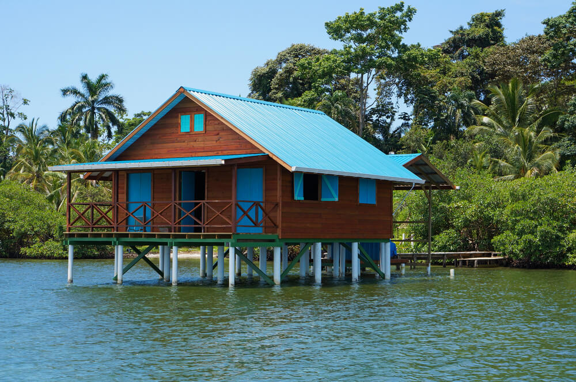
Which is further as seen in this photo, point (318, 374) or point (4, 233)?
point (4, 233)

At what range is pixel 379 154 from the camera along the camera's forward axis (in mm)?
30578

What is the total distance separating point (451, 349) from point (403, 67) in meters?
45.1

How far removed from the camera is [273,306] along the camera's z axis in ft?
66.3

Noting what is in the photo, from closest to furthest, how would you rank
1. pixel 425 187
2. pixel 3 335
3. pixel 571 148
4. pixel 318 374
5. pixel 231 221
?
pixel 318 374, pixel 3 335, pixel 231 221, pixel 425 187, pixel 571 148

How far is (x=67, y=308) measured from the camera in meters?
19.8

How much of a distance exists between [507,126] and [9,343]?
42.9 meters

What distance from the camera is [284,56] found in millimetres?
65688

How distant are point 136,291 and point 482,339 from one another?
1265cm

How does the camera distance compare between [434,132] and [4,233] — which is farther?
[434,132]

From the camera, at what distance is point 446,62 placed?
2623 inches

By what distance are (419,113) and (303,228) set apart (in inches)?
1563

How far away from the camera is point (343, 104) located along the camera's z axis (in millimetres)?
56000

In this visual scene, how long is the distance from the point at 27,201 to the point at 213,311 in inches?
1350

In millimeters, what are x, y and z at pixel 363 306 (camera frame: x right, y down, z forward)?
(2111, 3259, 20500)

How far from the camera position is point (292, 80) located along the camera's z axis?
63312 mm

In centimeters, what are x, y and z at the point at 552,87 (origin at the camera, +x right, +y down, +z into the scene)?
(1999, -785, 5516)

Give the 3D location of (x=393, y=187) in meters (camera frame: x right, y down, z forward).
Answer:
(4.66, -0.17, 32.38)

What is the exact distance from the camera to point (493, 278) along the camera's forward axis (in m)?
31.2

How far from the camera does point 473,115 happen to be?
60.1 metres

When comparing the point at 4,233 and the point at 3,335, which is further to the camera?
the point at 4,233

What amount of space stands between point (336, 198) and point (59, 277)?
13.1 metres

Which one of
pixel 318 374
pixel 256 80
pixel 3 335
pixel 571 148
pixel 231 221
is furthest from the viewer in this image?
pixel 256 80
